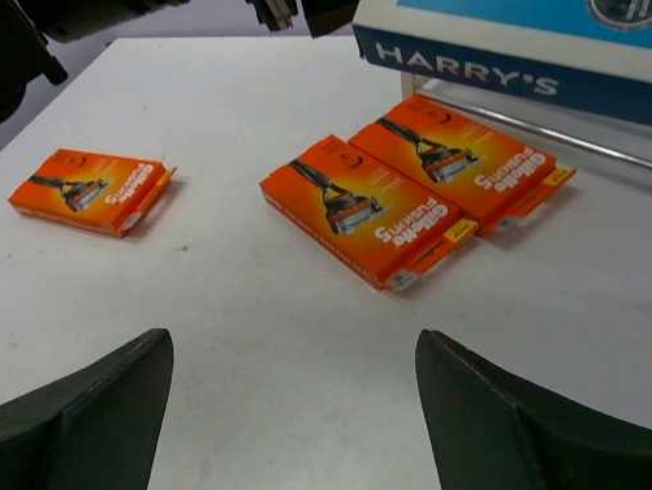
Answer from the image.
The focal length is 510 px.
Seen from the camera, which is farther off, the spot at (605, 227) or the spot at (25, 157)? Tell me briefly.
The spot at (25, 157), I'd say.
Which lies at a shorter distance from the camera: the spot at (264, 219) or the spot at (539, 458)? Tell me briefly.
Looks like the spot at (539, 458).
Judging from the image, how far is the spot at (539, 458) from the spot at (25, 157)? Answer in a sentence.
The distance is about 781mm.
Has the spot at (156, 153) got more than 900mm of space between it and the camera? Write 1 for yes and 0 for no.
0
please estimate depth for the spot at (40, 276)
Tell me briefly.
Maybe 525mm.
Depth of the spot at (634, 340) from the viewer? Tell me briefly.
368mm.
